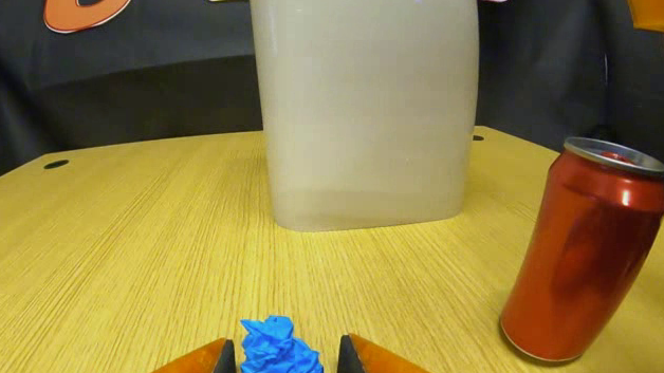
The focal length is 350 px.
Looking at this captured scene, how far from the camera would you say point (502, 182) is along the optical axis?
386 mm

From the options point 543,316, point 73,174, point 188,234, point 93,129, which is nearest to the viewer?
point 543,316

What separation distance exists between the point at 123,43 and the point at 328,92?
1.965 ft

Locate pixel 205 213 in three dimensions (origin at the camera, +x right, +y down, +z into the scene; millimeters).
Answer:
(-119, 29, 302)

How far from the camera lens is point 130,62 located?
1.859 ft

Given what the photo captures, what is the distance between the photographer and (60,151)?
59.0 centimetres

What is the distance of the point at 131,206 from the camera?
12.32 inches

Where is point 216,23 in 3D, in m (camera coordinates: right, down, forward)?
(-0.221, -0.380, 0.582)

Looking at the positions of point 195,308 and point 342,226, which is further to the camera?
point 342,226

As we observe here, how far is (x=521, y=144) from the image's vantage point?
0.60 meters

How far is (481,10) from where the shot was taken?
0.65 m

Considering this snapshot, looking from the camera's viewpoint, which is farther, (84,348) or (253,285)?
(253,285)

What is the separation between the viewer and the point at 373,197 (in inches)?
10.52

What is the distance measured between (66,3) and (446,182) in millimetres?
866

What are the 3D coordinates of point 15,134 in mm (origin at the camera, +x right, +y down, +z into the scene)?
(-751, -166, 537)

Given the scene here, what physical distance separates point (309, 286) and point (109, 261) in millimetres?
157

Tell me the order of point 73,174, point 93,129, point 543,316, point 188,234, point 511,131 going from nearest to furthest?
point 543,316, point 188,234, point 73,174, point 93,129, point 511,131

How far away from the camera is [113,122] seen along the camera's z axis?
1.958 feet

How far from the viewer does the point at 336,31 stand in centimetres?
20.8

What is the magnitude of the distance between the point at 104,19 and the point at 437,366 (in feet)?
2.75

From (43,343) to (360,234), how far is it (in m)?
0.25

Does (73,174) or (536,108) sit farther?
(536,108)

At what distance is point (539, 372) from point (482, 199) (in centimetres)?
23.6
